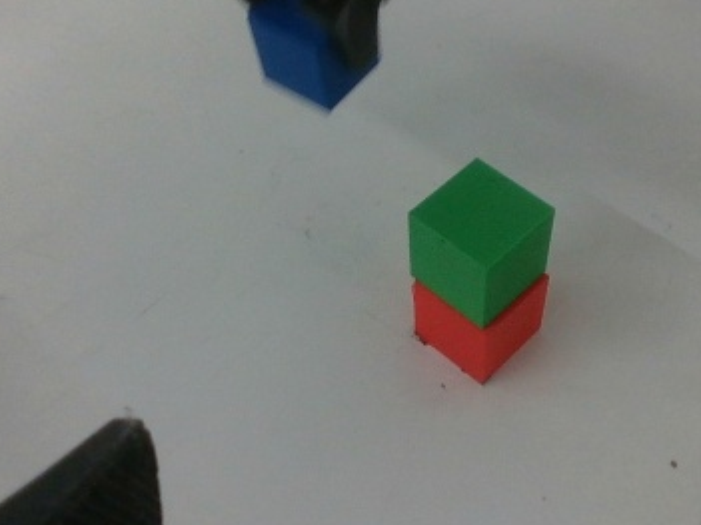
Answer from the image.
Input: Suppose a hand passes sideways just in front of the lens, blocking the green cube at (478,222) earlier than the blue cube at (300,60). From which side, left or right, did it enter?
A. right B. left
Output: A
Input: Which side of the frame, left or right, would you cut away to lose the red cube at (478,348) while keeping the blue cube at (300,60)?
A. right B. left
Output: A
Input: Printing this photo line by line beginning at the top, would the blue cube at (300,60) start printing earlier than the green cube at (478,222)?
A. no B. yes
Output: B
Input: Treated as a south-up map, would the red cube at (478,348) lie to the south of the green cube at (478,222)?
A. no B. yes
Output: A
